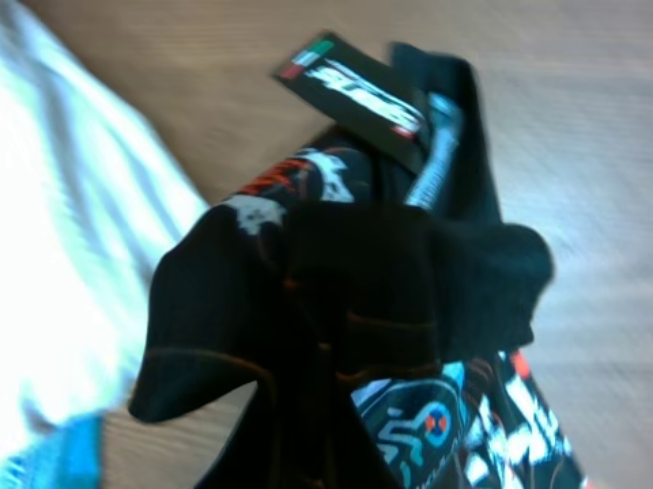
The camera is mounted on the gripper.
How far from the camera would you say the spot at 218,198 is? I need it in mm. Answer in JSON. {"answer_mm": 261}
From the spot at 240,72, how far is the spot at 607,352? I need it in mm. Answer in JSON. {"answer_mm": 255}
Tell me the distance between the camera and the spot at 554,57. I need it in mm. Answer in JSON. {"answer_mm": 242}
Does the spot at 177,151 sit beyond the 160 millimeters mark from the camera? Answer in JSON. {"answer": true}
I'd like to know the distance between the spot at 554,57 and the spot at 218,198. I need it in mm. Answer in JSON. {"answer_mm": 202}
